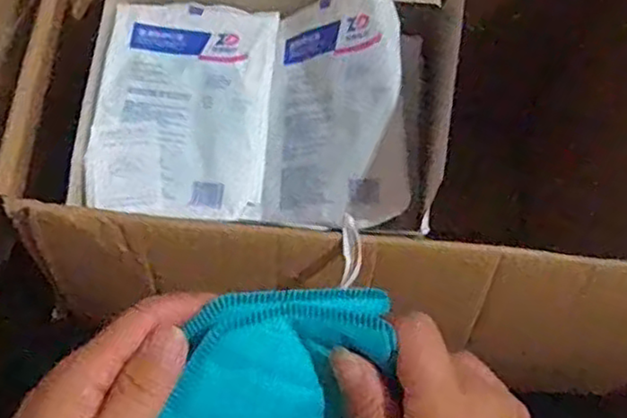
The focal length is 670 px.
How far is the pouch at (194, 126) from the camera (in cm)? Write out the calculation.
Edge pixels: (184, 4), (185, 219)
True size ≈ 16.9 cm
Size in pixels = √((185 - 184)² + (219 - 4)²) = 215 px
Depth = focal length · true size / size in pixels = 670 · 16.9 / 215 = 52.7 cm
